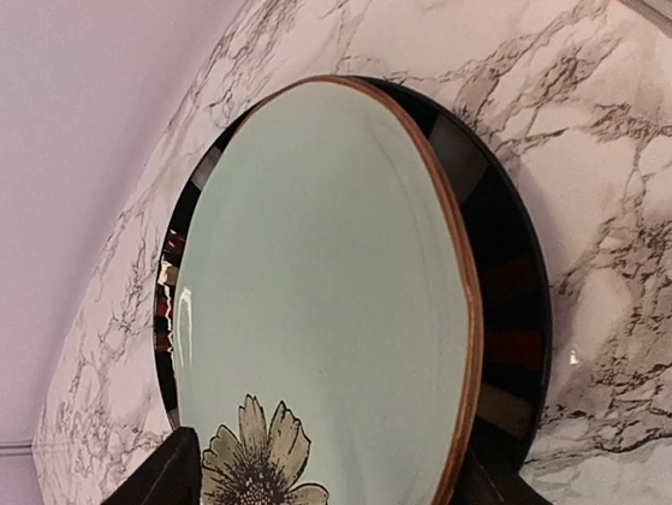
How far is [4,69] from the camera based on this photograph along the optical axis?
0.23m

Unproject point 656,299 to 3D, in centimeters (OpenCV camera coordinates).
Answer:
(10.4, 1.6, 10.6)

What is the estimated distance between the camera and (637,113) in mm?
112

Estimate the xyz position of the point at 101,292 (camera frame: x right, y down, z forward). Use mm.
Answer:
(-246, 44, 388)

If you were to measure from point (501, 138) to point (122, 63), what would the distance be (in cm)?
29.2

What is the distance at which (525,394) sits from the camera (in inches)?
4.23

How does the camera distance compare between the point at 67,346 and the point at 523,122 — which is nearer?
the point at 523,122

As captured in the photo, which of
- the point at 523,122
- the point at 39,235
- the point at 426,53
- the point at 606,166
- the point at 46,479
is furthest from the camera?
the point at 46,479

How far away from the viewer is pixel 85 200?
0.36 metres

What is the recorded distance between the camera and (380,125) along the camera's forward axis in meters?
0.14

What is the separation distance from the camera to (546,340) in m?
0.11

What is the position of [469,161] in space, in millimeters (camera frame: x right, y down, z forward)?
(44, -29, 128)

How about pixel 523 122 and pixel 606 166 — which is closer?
pixel 606 166

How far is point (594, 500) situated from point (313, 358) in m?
0.12

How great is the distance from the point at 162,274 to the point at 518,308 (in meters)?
0.20

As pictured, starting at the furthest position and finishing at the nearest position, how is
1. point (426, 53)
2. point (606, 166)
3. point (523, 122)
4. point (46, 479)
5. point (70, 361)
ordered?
point (46, 479) → point (70, 361) → point (426, 53) → point (523, 122) → point (606, 166)

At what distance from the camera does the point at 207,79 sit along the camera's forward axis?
11.34 inches

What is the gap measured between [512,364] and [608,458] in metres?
0.06

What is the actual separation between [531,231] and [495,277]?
18 mm

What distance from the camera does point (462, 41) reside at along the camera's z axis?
158mm

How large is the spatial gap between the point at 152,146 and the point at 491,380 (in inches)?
13.04

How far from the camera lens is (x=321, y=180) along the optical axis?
167 mm

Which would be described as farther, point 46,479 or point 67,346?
point 46,479
